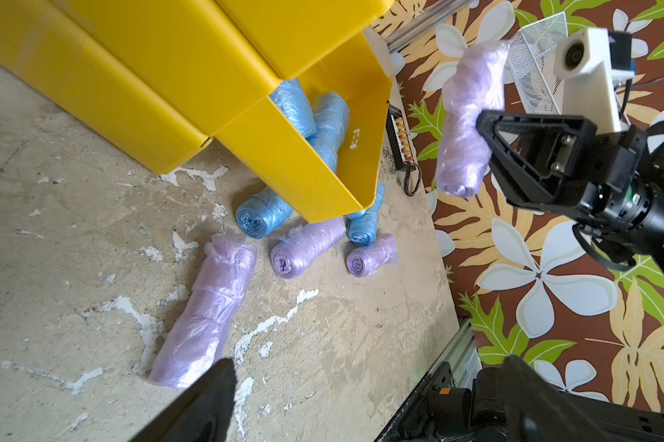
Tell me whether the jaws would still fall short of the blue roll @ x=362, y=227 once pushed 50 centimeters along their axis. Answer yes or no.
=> No.
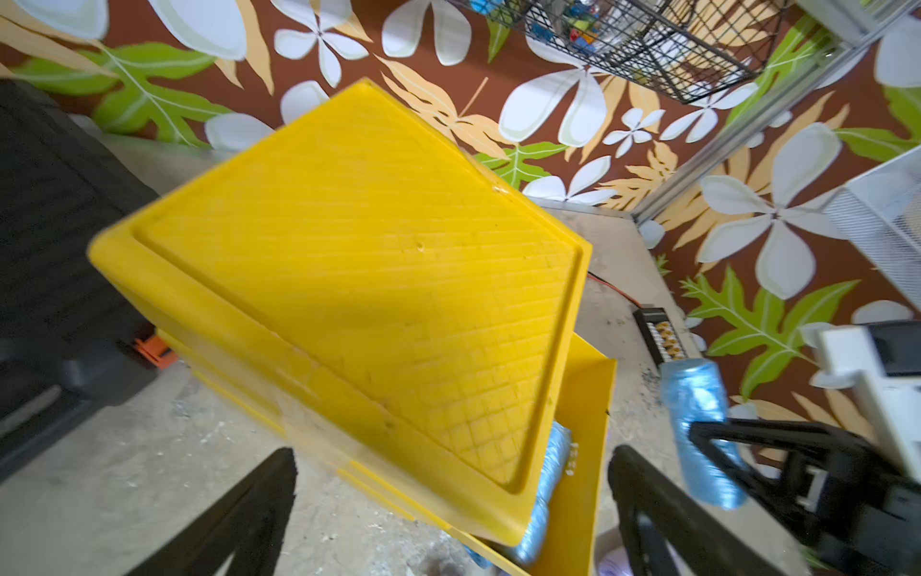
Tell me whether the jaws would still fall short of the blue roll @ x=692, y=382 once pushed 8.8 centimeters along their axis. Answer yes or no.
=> Yes.
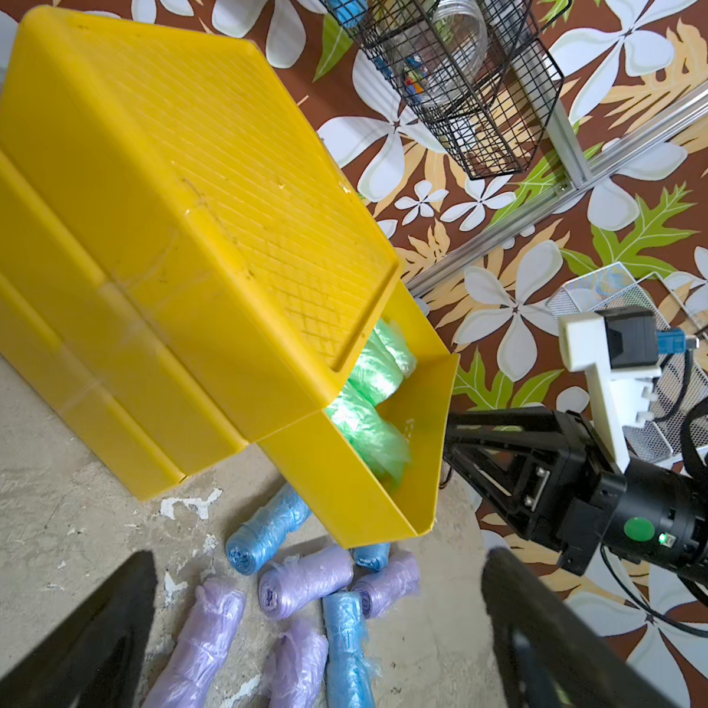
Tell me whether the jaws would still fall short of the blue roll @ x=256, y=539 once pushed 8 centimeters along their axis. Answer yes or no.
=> Yes.
